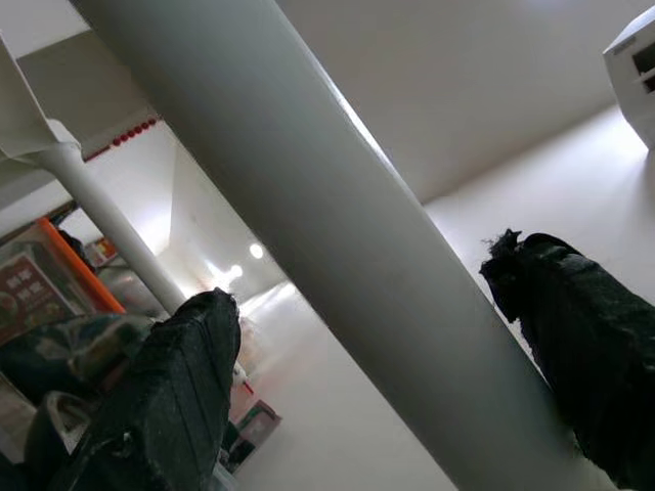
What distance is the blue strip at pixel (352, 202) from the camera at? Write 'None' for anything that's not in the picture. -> None
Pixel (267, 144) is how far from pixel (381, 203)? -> 21 mm
